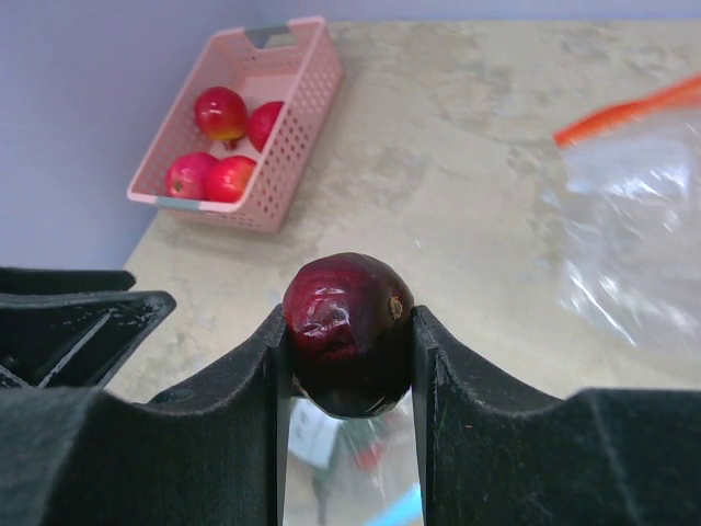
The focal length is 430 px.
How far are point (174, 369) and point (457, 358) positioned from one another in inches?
19.98

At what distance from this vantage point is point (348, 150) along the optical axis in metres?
0.56

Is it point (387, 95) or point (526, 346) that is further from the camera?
point (387, 95)

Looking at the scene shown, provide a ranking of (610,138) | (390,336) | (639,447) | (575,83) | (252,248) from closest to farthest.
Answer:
(639,447) < (390,336) < (610,138) < (575,83) < (252,248)

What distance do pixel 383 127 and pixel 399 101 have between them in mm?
43

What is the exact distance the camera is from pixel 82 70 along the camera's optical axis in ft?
1.83

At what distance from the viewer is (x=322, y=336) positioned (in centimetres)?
11.7

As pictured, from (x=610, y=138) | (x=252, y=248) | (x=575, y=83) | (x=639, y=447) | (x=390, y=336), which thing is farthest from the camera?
(x=252, y=248)

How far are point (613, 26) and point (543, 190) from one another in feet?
0.72

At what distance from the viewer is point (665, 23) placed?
1.483 ft

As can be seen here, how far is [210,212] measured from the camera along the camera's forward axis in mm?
493

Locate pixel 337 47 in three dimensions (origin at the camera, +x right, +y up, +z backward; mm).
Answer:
(-30, 337, -652)

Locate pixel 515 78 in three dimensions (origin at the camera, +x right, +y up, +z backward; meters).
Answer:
(0.185, 0.223, -0.500)

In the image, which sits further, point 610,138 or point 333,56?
point 333,56

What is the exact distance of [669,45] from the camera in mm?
439

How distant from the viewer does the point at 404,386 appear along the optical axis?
0.08 metres

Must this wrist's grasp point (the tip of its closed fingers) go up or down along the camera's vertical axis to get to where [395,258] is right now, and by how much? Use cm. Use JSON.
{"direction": "up", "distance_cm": 2.7}

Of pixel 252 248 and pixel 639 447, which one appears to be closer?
pixel 639 447

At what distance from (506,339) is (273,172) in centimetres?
31.9

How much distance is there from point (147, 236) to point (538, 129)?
55.7 cm

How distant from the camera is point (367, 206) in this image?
509 millimetres

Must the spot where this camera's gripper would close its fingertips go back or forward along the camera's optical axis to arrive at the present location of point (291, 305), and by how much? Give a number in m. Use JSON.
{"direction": "back", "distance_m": 0.025}

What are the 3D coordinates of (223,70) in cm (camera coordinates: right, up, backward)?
(-20.7, 30.6, -66.0)

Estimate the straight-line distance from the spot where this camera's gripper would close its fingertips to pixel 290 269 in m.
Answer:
0.38

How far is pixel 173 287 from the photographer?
58.2cm

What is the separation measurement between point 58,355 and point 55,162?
0.46 metres

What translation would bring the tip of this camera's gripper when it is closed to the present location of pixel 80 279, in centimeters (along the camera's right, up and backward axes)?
(-19.7, 0.8, -15.4)
